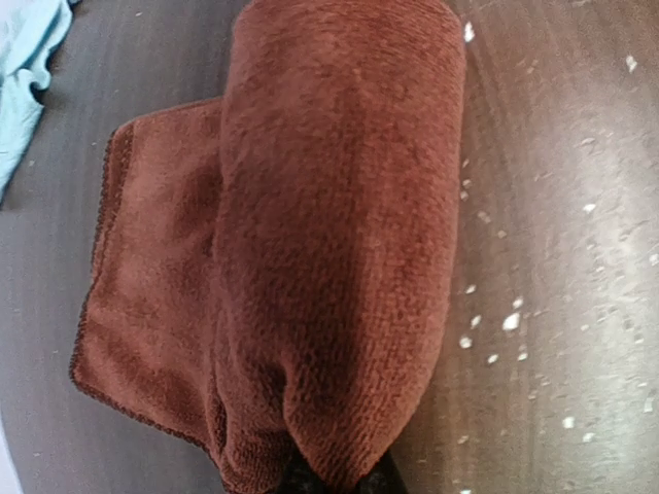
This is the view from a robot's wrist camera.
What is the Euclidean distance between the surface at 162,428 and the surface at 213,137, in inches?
4.9

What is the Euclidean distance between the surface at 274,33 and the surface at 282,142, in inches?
1.2

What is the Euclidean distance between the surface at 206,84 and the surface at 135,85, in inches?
2.7

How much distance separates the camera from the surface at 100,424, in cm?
16.1

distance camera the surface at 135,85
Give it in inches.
6.7

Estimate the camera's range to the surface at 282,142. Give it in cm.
7.3

